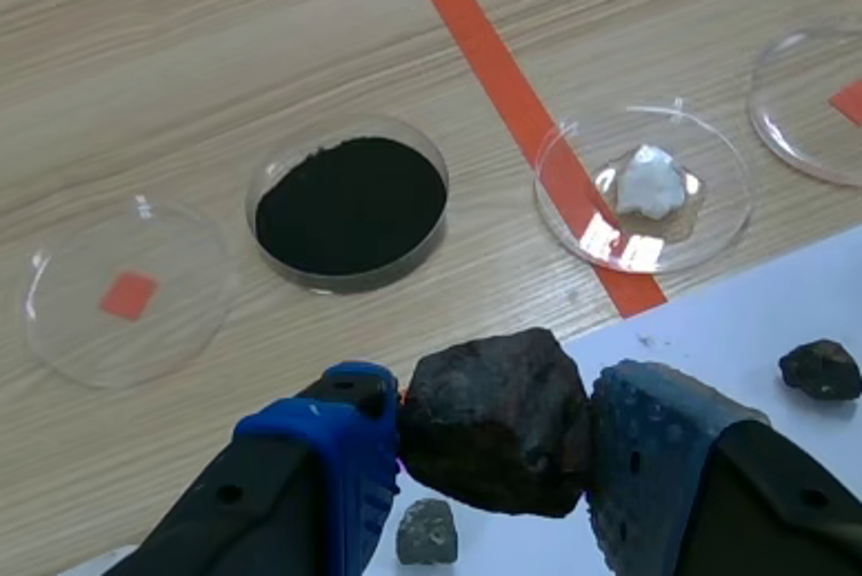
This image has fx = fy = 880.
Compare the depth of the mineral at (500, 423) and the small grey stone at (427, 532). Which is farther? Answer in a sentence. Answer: It's the small grey stone.
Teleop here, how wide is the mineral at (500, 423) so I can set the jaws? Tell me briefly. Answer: About 0.032 m.
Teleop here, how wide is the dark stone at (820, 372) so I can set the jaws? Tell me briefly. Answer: 0.025 m, roughly.
